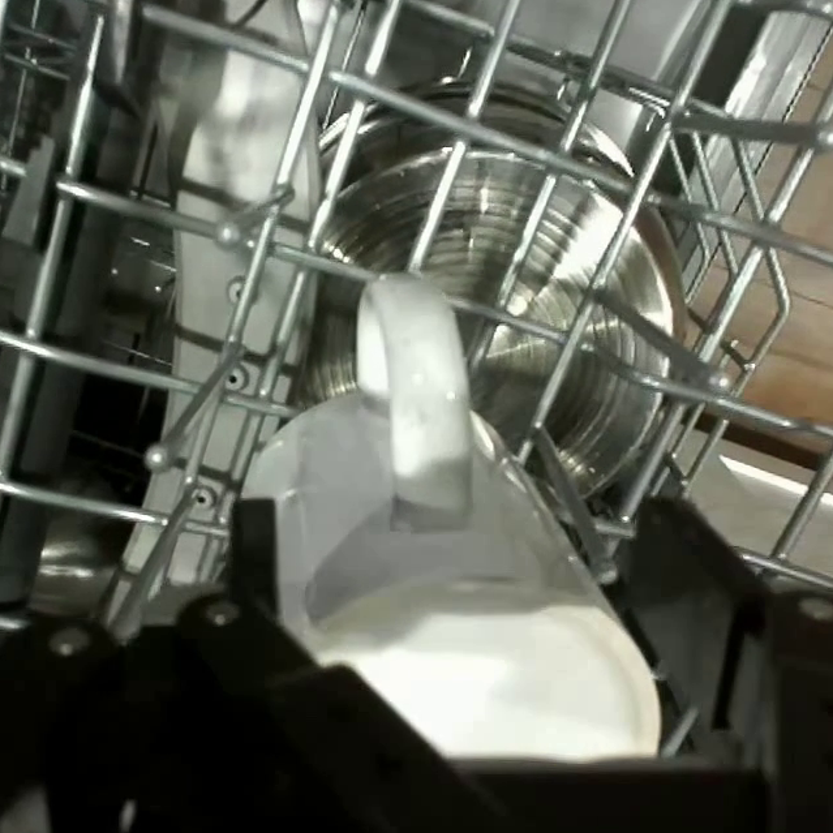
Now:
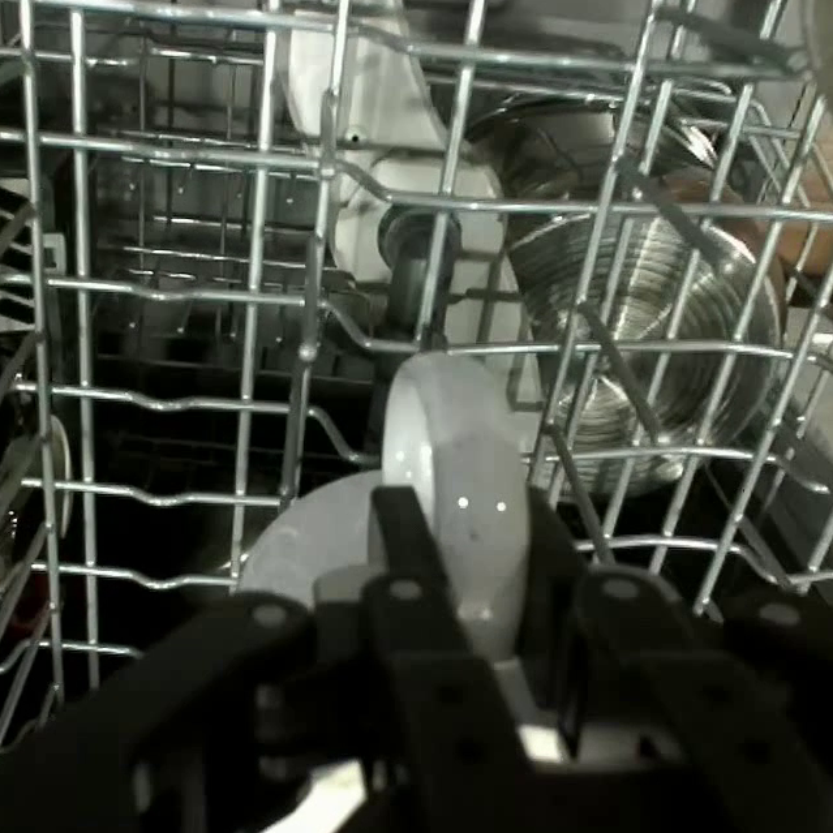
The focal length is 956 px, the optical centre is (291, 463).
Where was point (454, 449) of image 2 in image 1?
moved
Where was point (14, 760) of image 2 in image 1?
on the gripper
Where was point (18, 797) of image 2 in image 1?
on the gripper
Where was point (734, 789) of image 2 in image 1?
on the gripper
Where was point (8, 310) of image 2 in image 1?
out of view
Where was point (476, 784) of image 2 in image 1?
on the gripper
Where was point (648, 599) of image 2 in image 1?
on the gripper
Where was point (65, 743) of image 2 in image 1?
on the gripper
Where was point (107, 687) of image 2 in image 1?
on the gripper
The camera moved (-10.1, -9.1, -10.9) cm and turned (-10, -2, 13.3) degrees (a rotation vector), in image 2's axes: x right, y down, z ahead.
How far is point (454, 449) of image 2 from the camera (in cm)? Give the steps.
Same point in image 1: it moved, so can't triangulate
Depth by eye ~ 16.1 cm
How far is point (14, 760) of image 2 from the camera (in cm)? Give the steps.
Same point in image 1: it moves with the camera, so can't triangulate
Depth by eye ~ 9.5 cm
